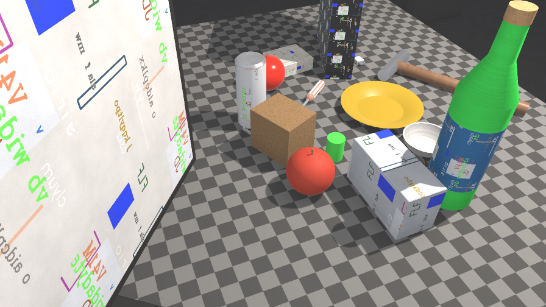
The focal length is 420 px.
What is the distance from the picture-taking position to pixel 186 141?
509 millimetres

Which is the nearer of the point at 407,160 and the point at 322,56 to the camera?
the point at 407,160

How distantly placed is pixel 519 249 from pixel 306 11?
0.825 meters

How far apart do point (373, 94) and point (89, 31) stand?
65.2 centimetres

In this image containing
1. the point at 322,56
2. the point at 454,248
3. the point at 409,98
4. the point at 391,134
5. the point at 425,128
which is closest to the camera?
the point at 454,248

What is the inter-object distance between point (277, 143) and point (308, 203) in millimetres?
111

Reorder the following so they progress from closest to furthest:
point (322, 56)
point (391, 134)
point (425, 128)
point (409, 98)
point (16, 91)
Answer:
1. point (16, 91)
2. point (391, 134)
3. point (425, 128)
4. point (409, 98)
5. point (322, 56)

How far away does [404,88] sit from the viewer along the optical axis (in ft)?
2.801

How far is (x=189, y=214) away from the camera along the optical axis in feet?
2.058

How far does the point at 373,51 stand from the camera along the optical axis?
39.54 inches

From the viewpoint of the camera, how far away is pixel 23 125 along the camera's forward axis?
0.255m

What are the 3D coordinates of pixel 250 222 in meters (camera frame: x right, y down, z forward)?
(-0.033, 0.100, 0.618)

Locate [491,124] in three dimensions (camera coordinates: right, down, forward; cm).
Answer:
(27.3, -3.6, 52.9)

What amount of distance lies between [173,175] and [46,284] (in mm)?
205

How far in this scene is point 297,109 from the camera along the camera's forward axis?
0.692 metres

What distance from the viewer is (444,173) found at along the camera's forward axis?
1.981 feet

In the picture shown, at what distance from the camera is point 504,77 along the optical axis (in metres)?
0.502

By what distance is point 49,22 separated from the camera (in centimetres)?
26.1

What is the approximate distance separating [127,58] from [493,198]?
0.576 meters

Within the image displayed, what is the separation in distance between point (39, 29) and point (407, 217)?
47.5 centimetres

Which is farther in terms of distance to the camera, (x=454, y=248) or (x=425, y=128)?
(x=425, y=128)

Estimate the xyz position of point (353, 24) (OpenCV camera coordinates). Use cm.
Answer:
(15.7, -25.2, 82.6)
